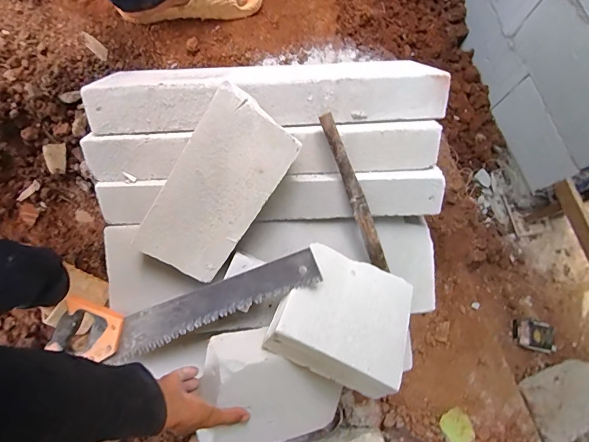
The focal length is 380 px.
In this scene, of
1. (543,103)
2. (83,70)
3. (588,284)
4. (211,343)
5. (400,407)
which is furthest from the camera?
(588,284)

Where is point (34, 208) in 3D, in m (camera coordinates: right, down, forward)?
(-0.588, -0.028, 0.850)

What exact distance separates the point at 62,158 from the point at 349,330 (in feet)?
2.221

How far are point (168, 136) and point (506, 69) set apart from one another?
0.985 metres

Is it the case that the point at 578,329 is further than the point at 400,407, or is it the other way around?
the point at 578,329

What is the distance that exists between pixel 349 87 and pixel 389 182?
0.562 ft

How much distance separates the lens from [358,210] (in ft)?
2.111

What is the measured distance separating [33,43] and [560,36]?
1.173 meters

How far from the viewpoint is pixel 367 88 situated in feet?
2.044

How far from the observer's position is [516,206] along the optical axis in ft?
3.798

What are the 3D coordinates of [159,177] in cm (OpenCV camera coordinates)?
(-23.1, -7.4, 64.6)

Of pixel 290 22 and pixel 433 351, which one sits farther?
pixel 433 351

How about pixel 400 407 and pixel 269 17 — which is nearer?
pixel 269 17

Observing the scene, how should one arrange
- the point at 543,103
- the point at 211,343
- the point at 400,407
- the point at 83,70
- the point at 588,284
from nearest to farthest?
1. the point at 211,343
2. the point at 83,70
3. the point at 400,407
4. the point at 543,103
5. the point at 588,284

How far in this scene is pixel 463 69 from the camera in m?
1.196

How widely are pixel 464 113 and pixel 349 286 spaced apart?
786mm

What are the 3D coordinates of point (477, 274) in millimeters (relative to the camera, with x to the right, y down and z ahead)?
(525, 155, 1079)

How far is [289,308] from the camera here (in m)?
0.544

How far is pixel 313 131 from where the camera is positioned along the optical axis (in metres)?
0.630

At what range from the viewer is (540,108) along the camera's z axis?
3.351 ft

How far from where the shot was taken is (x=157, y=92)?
60.0cm

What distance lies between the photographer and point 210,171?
1.820 ft

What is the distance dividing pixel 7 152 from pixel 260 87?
578 mm
